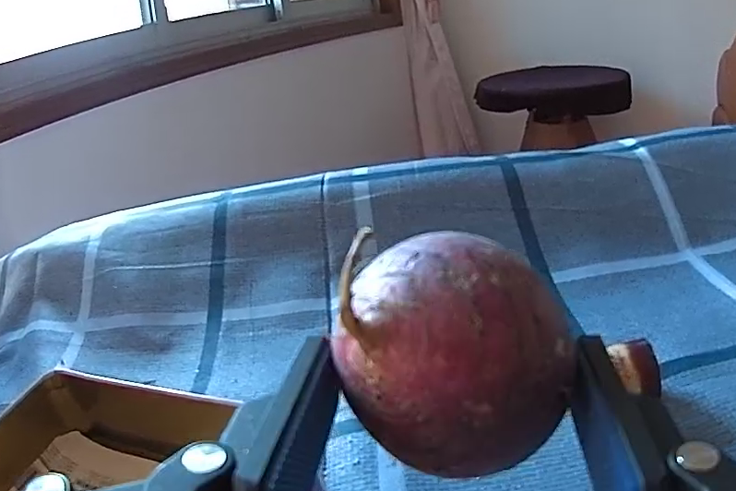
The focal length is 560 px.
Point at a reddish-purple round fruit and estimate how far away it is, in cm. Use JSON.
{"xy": [455, 351], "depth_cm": 9.3}
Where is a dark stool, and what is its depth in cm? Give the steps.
Position in the image: (557, 97)
Endpoints: (484, 109), (630, 105)
Span in the image = sqrt((630 - 484)^2 + (109 - 105)^2) = 146 px
True span ≈ 55.4 cm
Distance from the camera = focal length * true span / span in the image = 560 * 55.4 / 146 = 212.5 cm
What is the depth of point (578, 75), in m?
2.108
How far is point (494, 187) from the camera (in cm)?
38.9
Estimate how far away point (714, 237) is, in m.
0.365
